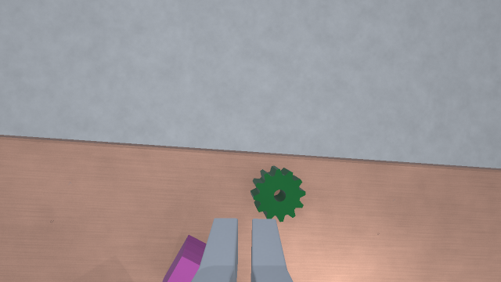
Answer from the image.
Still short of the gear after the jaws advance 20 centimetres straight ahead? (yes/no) No.
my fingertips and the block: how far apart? The distance from the fingertips to the block is 10.8 centimetres.
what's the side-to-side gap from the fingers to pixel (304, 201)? The lateral shift required before the jaws line up with pixel (304, 201) is 4.9 centimetres right.
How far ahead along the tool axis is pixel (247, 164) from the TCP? Ignoring sideways offset, pixel (247, 164) is ahead of the fingertips along the gripper's axis by 12.7 centimetres.
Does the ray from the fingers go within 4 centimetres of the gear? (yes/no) No.
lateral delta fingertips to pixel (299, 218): The sideways correction needed to align the end effector with pixel (299, 218) is 4.5 centimetres right.
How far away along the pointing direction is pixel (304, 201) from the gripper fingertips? The forward offset of pixel (304, 201) from the gripper's fingertips along the tool axis is 11.8 centimetres.
